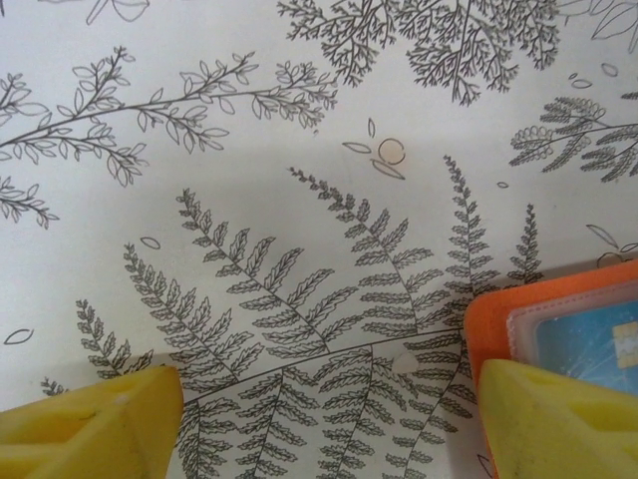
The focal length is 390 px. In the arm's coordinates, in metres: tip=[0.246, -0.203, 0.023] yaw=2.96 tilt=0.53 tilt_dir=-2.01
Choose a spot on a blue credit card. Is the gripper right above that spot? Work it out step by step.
Blue credit card: at (590, 346)
Where the gripper would land: (324, 371)
Gap right in the image ≈ 0.064 m
Gap up in the image ≈ 0.008 m
Image right, in the arm's axes = (cos(yaw), sin(yaw)) = (cos(2.96), sin(2.96)) = (-0.984, 0.181)
Image up, in the arm's axes = (-sin(yaw), cos(yaw)) = (-0.181, -0.984)
Move = gap right × image right + gap up × image up = 0.064 × (-0.984, 0.181) + 0.008 × (-0.181, -0.984) = (-0.064, 0.004) m
Target = tip + move = (0.246, -0.203) + (-0.064, 0.004) = (0.182, -0.199) m
Length of the move = √((-0.064)² + 0.004²) = 0.064 m
Lined up (within 0.02 m)? 0.064 ≥ 0.02, so no
